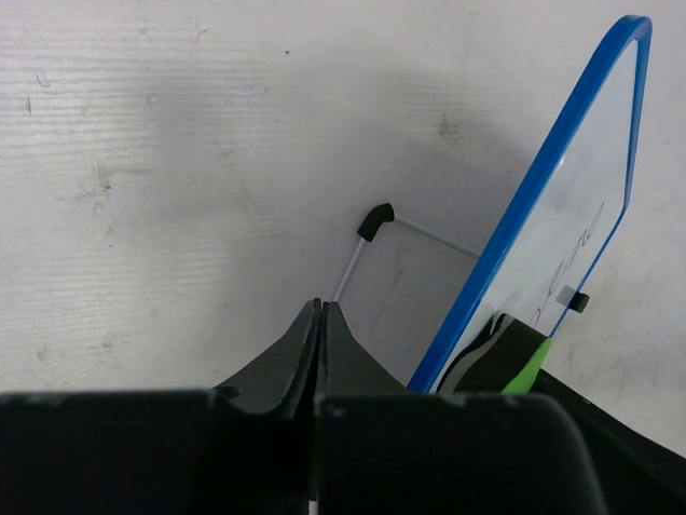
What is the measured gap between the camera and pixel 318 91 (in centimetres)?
22.5

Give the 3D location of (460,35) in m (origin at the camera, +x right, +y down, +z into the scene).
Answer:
(0.067, -0.128, 0.244)

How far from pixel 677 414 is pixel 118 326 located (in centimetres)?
55.8

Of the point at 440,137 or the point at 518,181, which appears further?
the point at 518,181

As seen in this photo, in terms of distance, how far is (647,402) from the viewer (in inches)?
17.03

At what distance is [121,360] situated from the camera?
0.23 meters

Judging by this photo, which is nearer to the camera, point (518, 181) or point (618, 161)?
point (618, 161)

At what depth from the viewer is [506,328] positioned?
0.481 ft

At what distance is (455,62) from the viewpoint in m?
0.25

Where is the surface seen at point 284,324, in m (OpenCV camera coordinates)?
(-0.036, 0.041, 0.259)

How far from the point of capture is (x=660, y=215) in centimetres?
35.3

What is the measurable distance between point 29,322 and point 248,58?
0.17m

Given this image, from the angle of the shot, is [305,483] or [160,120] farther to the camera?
[160,120]

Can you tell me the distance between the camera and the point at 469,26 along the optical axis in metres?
0.24

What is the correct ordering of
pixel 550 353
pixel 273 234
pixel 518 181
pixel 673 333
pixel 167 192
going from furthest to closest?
pixel 673 333 → pixel 550 353 → pixel 518 181 → pixel 273 234 → pixel 167 192

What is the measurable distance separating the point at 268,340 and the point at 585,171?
0.19m

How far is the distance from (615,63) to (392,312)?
194 mm

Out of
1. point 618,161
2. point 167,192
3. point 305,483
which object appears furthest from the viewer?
point 167,192

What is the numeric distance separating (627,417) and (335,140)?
417 millimetres

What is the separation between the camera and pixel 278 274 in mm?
248

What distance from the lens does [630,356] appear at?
398mm

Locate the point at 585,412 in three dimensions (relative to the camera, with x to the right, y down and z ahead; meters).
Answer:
(0.085, 0.055, 0.148)

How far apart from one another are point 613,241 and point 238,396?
0.36 meters
